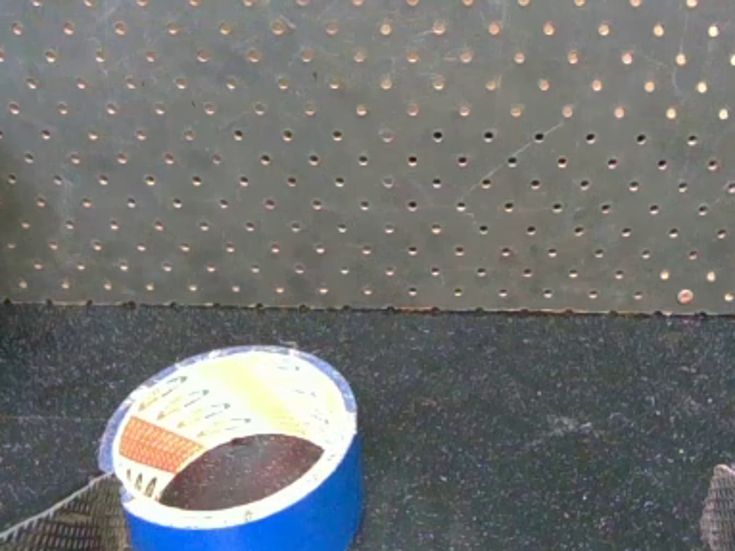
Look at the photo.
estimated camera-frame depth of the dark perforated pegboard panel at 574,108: 305 millimetres
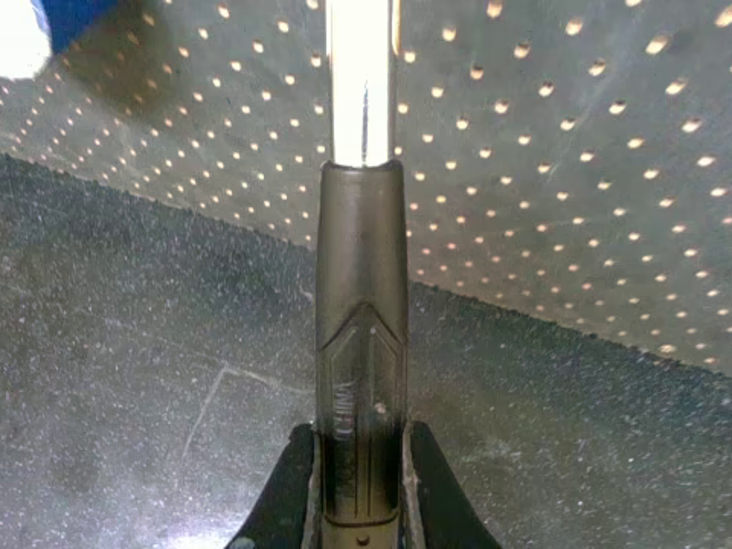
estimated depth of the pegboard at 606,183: 212 millimetres
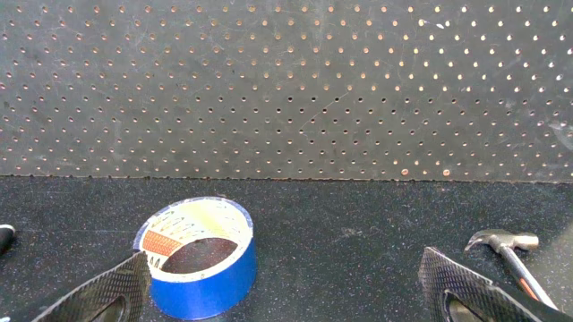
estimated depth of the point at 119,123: 349 millimetres
